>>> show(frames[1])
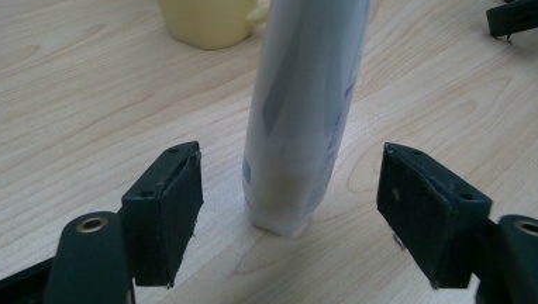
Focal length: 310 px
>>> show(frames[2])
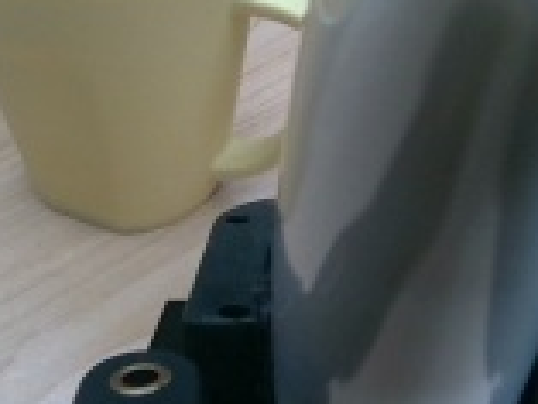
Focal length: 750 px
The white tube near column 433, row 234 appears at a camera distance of 6 centimetres.
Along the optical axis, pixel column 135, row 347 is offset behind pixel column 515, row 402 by 15 centimetres.
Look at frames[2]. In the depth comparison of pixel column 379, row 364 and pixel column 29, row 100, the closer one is pixel column 379, row 364.
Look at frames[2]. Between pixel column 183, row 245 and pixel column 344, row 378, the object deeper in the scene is pixel column 183, row 245.
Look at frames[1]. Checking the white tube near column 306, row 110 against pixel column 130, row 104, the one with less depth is the white tube near column 306, row 110.
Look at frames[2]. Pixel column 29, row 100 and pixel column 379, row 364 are 17 centimetres apart.
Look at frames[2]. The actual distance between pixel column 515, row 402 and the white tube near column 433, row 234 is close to 3 centimetres.
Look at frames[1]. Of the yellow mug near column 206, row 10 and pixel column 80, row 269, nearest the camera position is pixel column 80, row 269.
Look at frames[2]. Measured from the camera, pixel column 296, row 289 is 7 centimetres away.
